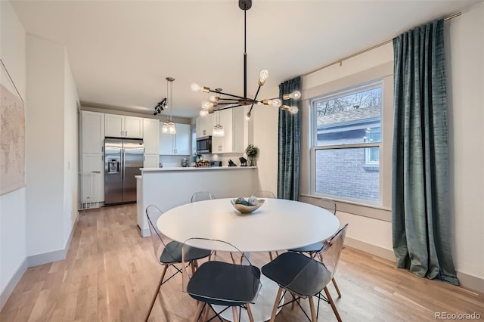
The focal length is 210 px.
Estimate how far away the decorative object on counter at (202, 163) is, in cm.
479.7
